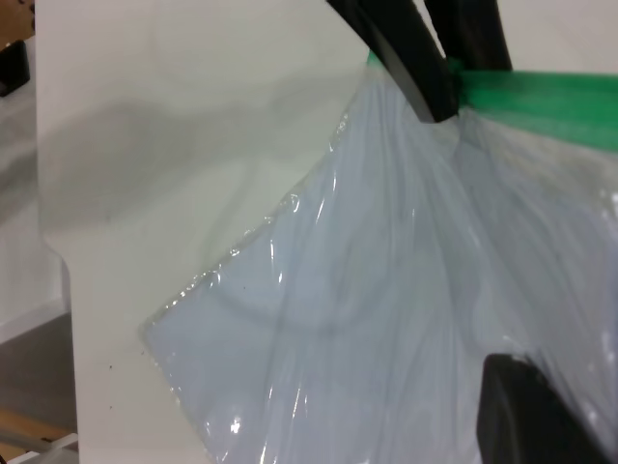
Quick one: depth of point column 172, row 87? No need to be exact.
It's about 48 centimetres away.
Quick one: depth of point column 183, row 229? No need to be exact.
It's about 40 centimetres away.
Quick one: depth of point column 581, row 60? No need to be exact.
It's about 34 centimetres away.
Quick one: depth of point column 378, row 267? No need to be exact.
It's about 32 centimetres away.
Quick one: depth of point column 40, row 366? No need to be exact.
It's about 95 centimetres away.
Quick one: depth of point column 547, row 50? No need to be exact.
It's about 36 centimetres away.
